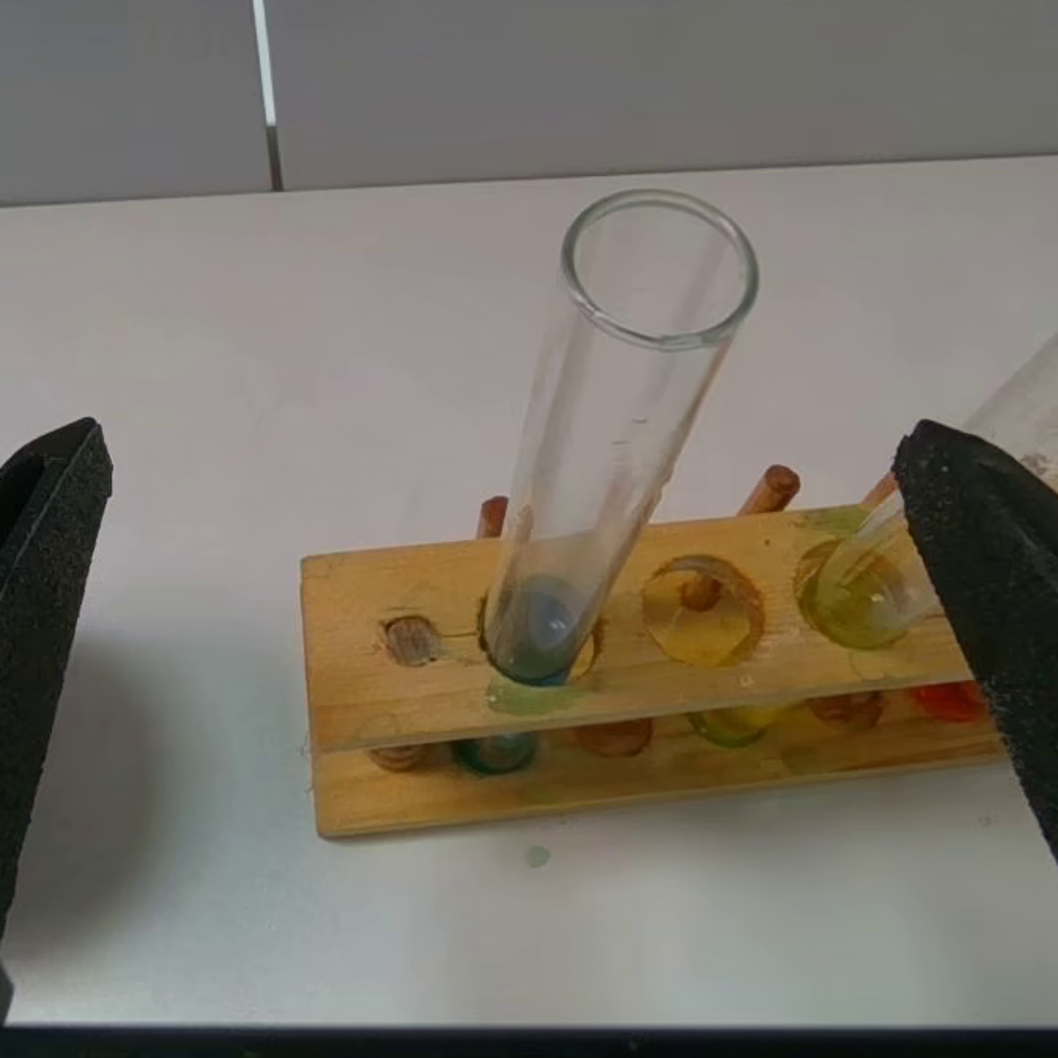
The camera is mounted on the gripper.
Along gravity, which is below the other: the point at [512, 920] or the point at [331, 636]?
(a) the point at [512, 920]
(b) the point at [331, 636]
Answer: a
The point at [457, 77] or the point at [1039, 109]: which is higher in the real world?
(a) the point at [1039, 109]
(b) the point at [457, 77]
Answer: b
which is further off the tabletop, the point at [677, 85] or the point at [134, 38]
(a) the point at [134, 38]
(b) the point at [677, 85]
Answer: a
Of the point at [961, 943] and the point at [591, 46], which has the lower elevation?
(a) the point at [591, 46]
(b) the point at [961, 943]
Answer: b
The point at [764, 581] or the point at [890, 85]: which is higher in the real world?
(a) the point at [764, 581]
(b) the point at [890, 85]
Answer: a
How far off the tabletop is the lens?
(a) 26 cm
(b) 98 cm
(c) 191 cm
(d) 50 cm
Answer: a
